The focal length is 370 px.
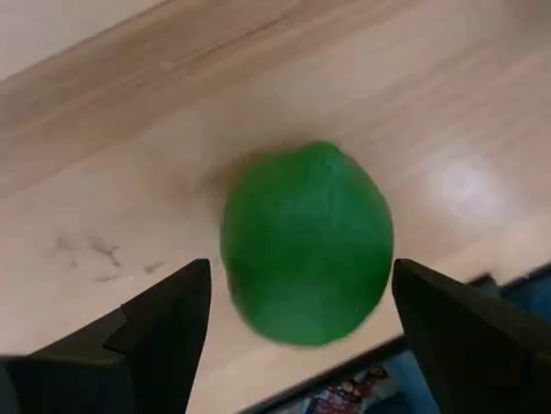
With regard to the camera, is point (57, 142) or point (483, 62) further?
point (483, 62)

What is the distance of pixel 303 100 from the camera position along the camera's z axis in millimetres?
108

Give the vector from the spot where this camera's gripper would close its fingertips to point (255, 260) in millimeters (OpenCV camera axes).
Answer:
(-12, -7, -19)

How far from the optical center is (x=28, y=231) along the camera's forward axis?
10.7 cm

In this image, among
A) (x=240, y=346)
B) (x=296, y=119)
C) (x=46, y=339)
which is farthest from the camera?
(x=240, y=346)

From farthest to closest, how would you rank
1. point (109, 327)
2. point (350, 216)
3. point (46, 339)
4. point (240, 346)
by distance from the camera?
point (240, 346), point (46, 339), point (350, 216), point (109, 327)

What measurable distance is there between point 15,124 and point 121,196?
3.2 centimetres

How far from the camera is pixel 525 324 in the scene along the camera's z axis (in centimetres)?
6.6

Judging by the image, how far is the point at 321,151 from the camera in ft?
0.317

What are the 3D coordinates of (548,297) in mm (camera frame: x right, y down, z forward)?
(154, 51, 212)

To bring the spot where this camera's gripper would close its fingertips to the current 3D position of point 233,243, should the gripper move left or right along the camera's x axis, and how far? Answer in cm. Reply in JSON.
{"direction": "left", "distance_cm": 1.8}

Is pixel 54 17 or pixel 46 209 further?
pixel 46 209

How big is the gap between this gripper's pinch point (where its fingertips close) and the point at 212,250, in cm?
3.6

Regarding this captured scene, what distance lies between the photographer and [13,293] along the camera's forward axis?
4.61 inches

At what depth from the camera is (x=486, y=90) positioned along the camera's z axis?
0.407 ft

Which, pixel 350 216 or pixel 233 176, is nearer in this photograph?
pixel 350 216

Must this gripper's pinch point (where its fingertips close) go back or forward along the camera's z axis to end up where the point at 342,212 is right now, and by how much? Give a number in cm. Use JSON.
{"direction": "back", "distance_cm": 2.3}

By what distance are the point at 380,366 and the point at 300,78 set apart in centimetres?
16.0

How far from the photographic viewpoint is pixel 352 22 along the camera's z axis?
3.94 inches

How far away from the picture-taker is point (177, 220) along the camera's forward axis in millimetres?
119

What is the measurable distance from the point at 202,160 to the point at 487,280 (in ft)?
0.515

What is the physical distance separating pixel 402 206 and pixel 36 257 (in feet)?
0.417

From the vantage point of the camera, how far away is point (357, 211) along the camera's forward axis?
0.289ft

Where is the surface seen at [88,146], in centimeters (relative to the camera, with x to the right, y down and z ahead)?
(-5.0, -1.6, 9.8)

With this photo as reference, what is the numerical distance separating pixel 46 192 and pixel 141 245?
0.032m

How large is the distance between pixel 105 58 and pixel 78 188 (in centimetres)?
3.8

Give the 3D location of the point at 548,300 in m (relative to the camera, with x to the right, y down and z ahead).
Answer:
(0.155, 0.053, 0.213)
